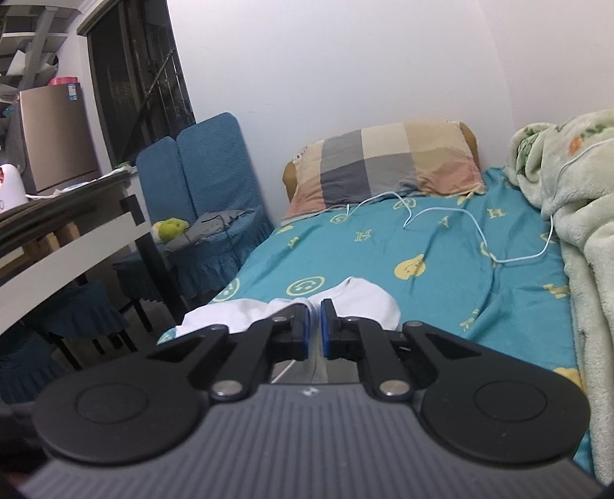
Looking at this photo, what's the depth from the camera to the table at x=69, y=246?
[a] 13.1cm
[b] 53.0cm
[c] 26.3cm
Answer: [b] 53.0cm
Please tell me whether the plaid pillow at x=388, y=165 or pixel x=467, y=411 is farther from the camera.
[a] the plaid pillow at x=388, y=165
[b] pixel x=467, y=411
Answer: [a] the plaid pillow at x=388, y=165
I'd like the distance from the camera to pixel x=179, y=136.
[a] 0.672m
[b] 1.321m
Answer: [b] 1.321m
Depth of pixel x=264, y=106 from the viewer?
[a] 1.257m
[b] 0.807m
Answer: [a] 1.257m
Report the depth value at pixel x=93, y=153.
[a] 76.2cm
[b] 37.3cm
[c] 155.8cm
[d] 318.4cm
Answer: [c] 155.8cm
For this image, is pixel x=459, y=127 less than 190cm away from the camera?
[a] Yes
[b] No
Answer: [a] Yes
